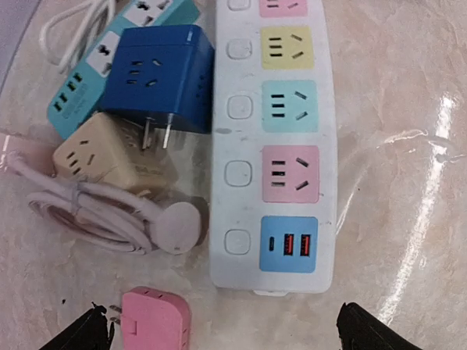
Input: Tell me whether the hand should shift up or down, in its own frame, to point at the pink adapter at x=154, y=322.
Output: down
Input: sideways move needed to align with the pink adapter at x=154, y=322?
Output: left: 5.1 centimetres
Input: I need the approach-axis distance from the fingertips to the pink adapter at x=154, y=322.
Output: 6.6 centimetres
